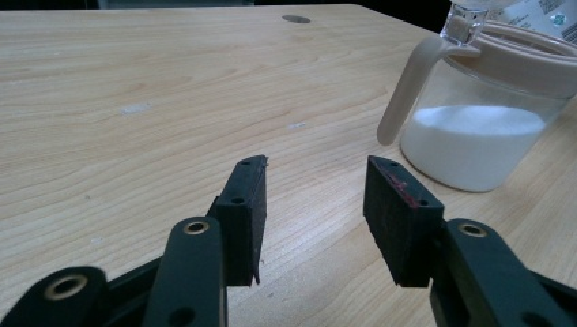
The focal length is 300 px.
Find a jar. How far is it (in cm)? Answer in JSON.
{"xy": [476, 136], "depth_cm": 18.1}
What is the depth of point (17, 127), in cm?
19.2
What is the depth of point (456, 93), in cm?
17.9
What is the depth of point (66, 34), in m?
0.316
